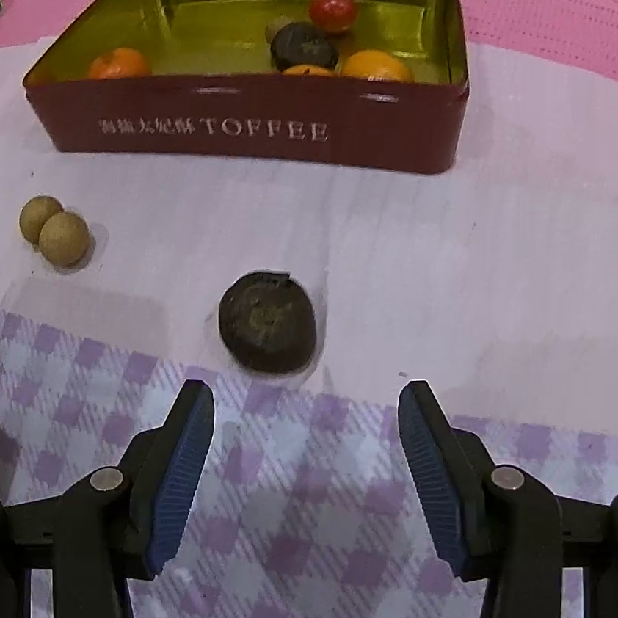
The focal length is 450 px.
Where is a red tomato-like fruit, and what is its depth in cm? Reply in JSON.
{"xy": [334, 10], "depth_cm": 25.3}
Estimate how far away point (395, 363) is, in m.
0.164
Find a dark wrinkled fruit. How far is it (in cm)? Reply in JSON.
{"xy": [264, 311], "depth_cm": 15.4}
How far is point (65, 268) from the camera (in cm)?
19.6
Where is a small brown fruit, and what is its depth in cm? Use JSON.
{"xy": [44, 205], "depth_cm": 19.2}
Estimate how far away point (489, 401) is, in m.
0.153
